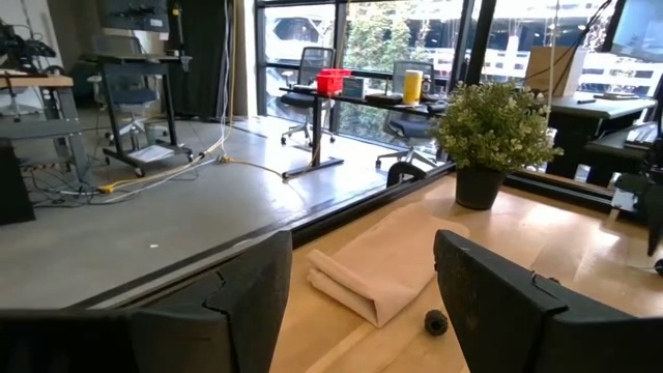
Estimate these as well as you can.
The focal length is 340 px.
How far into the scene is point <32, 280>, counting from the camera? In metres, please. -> About 1.53 metres.
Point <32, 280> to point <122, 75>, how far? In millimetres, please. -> Just about 1786 millimetres.
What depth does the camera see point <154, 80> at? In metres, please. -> Depth: 3.24 metres.
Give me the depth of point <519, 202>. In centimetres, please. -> About 64 centimetres.
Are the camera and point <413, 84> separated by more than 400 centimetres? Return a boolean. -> false
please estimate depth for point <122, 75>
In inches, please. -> 105 inches or so.
